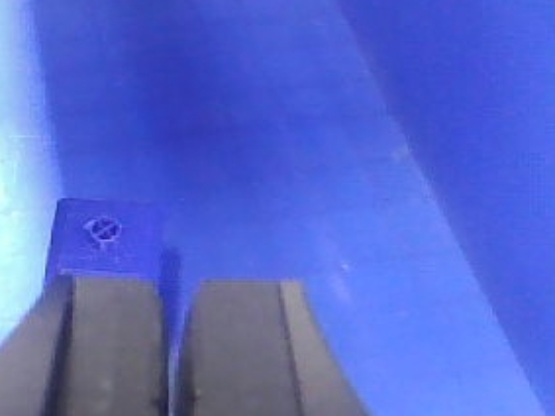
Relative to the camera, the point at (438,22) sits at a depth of 475 mm.
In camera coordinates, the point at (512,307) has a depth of 443 mm.
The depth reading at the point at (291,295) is 114 mm.
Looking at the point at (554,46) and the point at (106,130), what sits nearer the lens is the point at (554,46).
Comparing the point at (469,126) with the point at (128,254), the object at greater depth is the point at (469,126).
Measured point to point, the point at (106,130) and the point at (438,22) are 177 mm apart.
